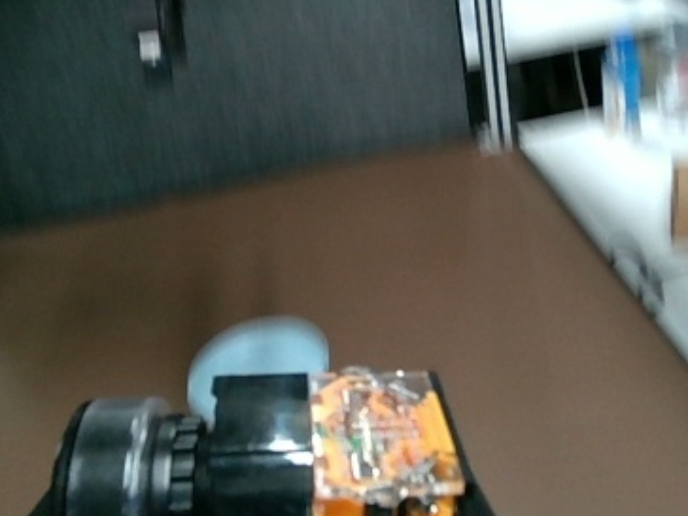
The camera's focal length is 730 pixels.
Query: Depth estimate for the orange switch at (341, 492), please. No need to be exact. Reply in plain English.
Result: The orange switch at (341, 492) lies at roughly 5 inches from the camera.
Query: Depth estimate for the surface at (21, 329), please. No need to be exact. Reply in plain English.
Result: The surface at (21, 329) lies at roughly 46 inches from the camera.
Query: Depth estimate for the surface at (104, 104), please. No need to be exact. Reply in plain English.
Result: The surface at (104, 104) lies at roughly 56 inches from the camera.
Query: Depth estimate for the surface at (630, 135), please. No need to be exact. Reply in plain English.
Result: The surface at (630, 135) lies at roughly 54 inches from the camera.
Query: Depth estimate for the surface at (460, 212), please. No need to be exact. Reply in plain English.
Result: The surface at (460, 212) lies at roughly 49 inches from the camera.
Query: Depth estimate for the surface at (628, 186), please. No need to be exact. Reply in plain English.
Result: The surface at (628, 186) lies at roughly 48 inches from the camera.
